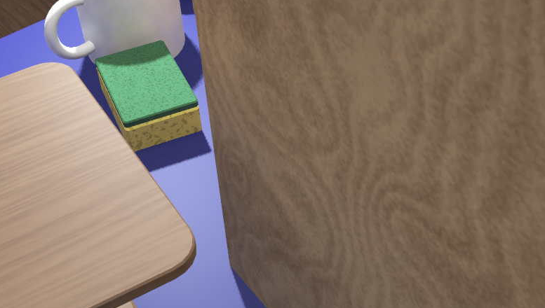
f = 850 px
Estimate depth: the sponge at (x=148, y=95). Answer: about 0.632 m
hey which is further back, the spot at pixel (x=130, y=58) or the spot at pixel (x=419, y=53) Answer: the spot at pixel (x=130, y=58)
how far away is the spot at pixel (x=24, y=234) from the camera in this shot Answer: about 0.397 m
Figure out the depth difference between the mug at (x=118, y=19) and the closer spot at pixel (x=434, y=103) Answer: about 0.391 m
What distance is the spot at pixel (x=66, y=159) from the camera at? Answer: about 0.433 m
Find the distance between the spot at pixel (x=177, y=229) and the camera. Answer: about 0.394 m
